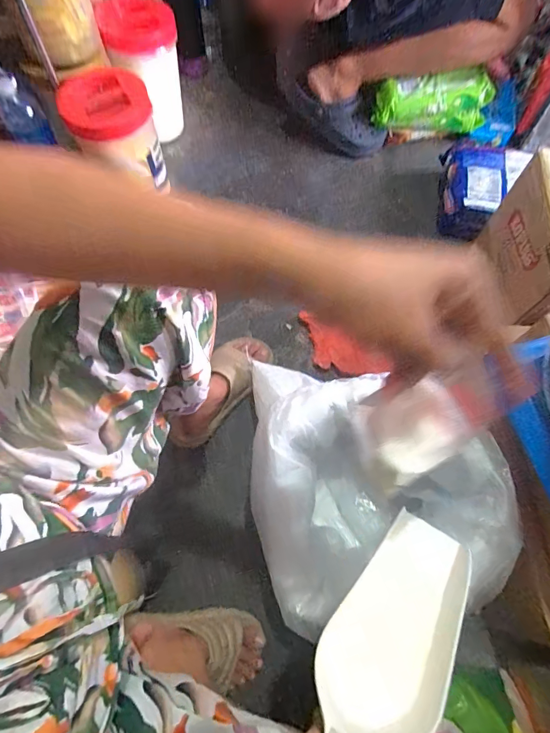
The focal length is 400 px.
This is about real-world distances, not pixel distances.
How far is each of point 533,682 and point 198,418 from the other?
2.027ft

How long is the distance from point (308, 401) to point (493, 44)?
2.904ft

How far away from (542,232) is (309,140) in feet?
2.013

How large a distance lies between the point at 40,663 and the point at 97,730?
0.273 feet

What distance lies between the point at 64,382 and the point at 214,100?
1141 millimetres

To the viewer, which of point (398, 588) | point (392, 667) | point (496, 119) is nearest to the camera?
point (392, 667)

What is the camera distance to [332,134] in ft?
3.198

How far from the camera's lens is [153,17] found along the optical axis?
0.834 metres

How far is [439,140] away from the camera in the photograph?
1.006m

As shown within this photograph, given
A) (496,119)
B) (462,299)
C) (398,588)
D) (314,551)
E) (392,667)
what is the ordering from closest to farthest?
(462,299)
(392,667)
(398,588)
(314,551)
(496,119)

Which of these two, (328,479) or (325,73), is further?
(325,73)

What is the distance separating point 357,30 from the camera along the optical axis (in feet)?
2.726

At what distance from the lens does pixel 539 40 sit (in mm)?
888

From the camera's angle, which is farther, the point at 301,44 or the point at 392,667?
the point at 301,44

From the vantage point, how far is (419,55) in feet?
2.802

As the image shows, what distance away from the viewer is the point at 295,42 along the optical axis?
86.4cm

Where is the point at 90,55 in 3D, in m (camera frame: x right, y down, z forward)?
(-0.367, -0.617, 0.797)

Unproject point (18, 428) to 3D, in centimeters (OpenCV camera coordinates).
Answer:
(-21.1, 5.1, 33.1)

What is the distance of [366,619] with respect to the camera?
0.343 m

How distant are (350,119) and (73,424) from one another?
944 millimetres

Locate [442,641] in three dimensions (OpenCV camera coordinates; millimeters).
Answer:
(130, 214, 312)

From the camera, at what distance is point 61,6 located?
717 mm

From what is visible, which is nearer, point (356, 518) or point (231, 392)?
point (356, 518)
